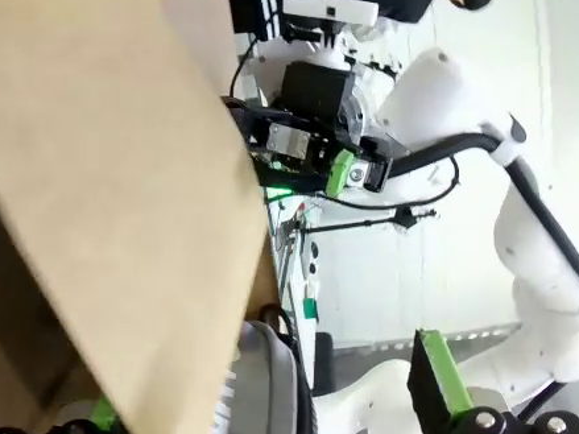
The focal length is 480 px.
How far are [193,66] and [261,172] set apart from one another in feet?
0.333

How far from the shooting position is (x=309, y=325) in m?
2.051

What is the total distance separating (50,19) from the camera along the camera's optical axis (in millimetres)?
132

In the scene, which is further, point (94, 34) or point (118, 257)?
point (94, 34)

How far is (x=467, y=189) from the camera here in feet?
10.901

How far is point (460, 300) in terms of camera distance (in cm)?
373.4

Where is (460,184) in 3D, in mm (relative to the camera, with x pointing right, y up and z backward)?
(1245, 230, -3309)

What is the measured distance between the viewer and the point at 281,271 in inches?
70.30

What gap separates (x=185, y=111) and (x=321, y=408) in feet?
2.145

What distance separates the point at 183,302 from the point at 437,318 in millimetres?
3970

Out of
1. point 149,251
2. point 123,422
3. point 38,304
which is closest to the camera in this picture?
point 123,422

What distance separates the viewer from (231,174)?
282 mm

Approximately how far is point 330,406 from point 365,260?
2.920m

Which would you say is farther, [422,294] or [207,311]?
[422,294]

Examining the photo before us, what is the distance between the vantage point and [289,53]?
0.402 m

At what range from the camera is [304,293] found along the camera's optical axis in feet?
6.949

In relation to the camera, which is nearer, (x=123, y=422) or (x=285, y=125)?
(x=123, y=422)

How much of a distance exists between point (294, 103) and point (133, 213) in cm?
24.2

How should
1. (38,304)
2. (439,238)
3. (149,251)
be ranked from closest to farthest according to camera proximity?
(149,251), (38,304), (439,238)

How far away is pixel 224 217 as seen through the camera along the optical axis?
0.810ft

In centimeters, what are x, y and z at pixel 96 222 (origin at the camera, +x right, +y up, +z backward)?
(-5.4, -0.2, -12.7)

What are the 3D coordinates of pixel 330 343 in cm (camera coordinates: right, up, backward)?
(25.2, -75.8, -279.3)

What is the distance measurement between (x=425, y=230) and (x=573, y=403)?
1748 millimetres
